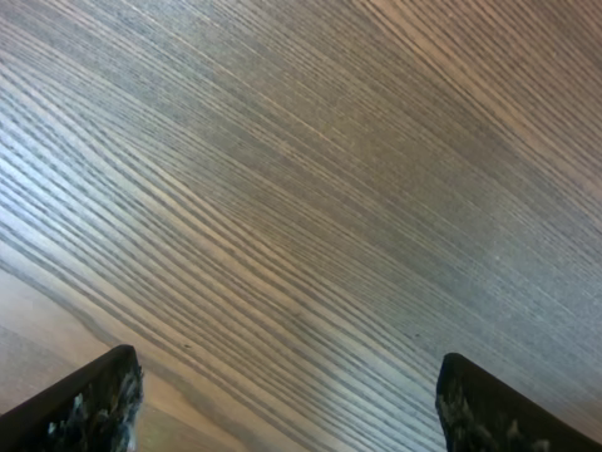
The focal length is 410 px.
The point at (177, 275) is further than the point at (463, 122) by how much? 1.3 in
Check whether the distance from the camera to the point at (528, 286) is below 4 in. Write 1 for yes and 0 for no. 0
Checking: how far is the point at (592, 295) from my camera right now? 9.5 in
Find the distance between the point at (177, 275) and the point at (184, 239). 1.0 in
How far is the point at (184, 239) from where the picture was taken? 9.0 in
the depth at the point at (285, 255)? 9.2 in
